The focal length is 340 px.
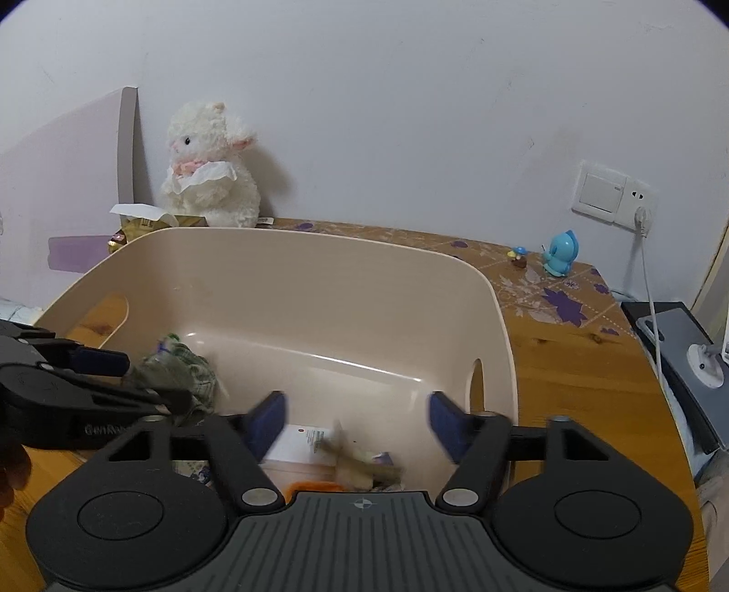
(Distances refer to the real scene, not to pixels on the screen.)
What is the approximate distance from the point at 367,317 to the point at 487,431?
196mm

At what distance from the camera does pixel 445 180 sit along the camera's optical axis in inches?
19.18

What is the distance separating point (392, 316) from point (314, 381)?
0.291ft

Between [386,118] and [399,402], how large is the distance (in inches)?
15.96

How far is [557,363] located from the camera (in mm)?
319

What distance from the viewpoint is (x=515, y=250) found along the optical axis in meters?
0.46

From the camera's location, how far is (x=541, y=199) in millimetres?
467

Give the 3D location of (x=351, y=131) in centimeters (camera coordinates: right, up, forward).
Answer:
(-1.5, 29.0, 46.7)

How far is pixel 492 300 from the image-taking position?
0.19 meters

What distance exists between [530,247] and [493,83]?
0.28 meters

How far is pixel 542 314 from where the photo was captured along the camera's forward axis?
384 millimetres

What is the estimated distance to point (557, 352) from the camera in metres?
0.33

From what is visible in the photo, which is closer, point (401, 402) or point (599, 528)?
point (599, 528)

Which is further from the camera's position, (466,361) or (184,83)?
(184,83)

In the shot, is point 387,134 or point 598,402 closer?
point 598,402

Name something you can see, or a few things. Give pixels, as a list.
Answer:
- hair clip (360, 465)

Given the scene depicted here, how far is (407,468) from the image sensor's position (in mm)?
228

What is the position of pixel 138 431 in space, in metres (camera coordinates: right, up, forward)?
(-0.061, -0.030, 0.075)
